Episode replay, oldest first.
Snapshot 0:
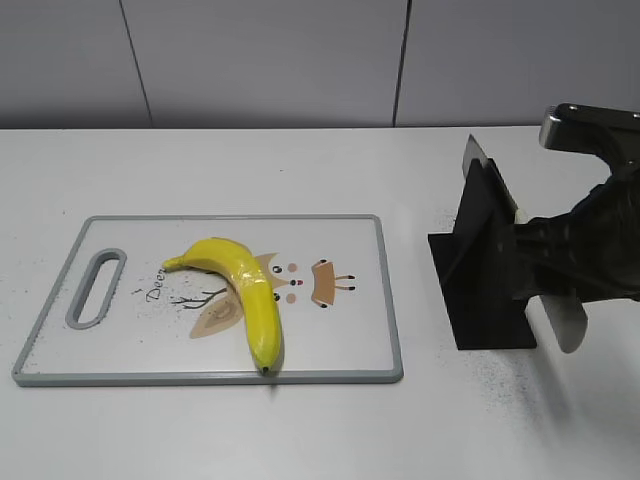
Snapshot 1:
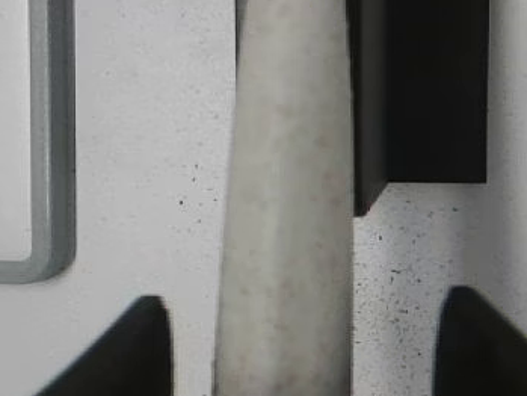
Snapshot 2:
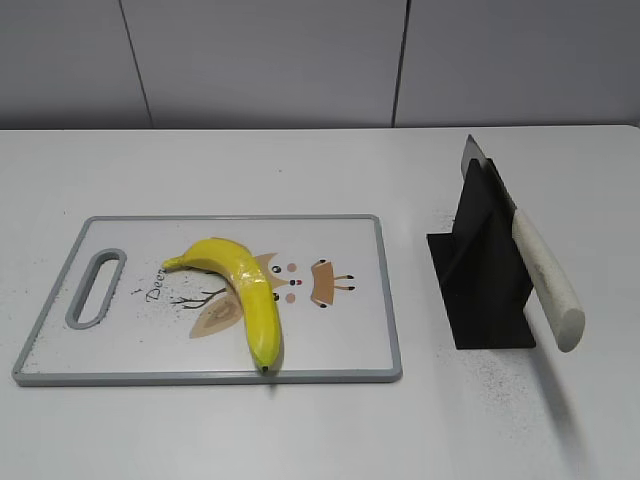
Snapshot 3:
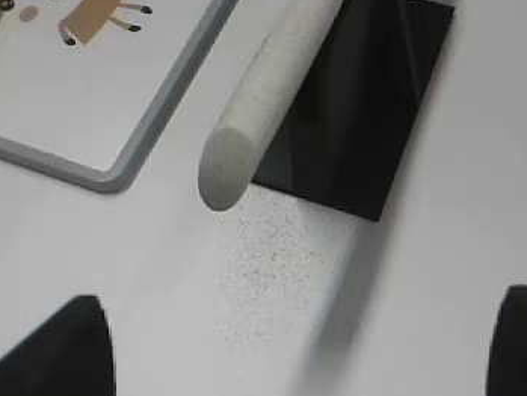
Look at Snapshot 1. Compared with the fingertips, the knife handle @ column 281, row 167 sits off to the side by 0.3 centimetres left.
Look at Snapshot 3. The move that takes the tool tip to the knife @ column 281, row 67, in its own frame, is 0.5 centimetres left, 0.8 centimetres up and 15.4 centimetres forward.
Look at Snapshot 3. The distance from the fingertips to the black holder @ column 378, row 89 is 31.1 centimetres.
